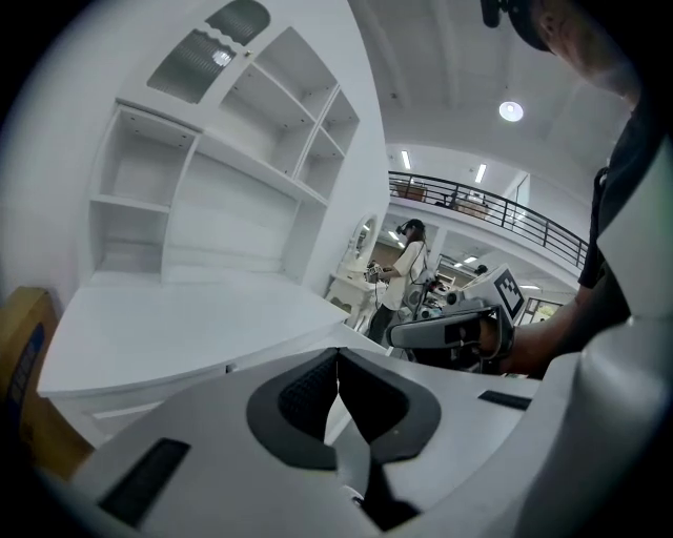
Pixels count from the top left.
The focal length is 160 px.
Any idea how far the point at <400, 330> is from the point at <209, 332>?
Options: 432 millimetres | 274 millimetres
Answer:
432 millimetres
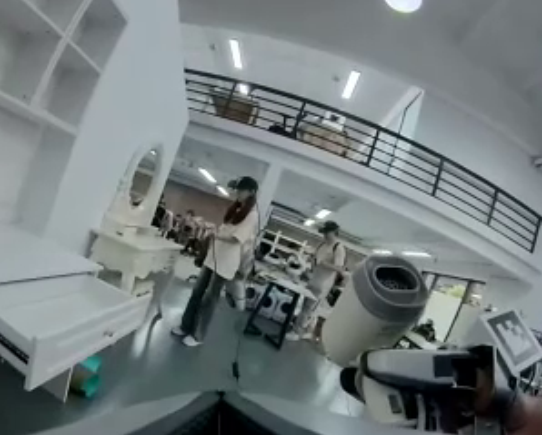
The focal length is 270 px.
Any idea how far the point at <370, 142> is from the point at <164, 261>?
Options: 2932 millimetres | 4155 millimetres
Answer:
4155 millimetres
